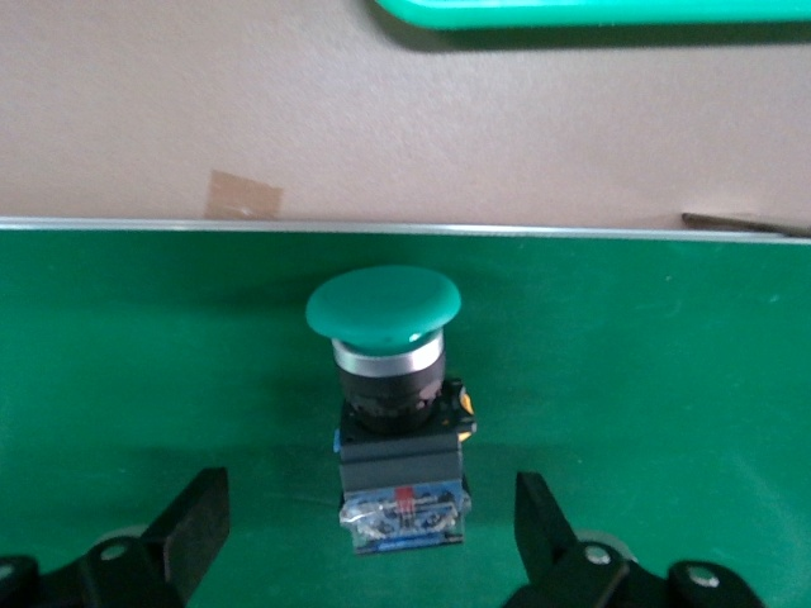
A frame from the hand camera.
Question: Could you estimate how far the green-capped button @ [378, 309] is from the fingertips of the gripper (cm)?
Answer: Around 7.0 cm to the green-capped button @ [378, 309].

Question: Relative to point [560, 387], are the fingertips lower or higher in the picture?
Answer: The fingertips are lower in the picture.

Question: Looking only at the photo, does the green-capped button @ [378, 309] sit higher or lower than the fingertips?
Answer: In the photo, the green-capped button @ [378, 309] appears higher than the fingertips.

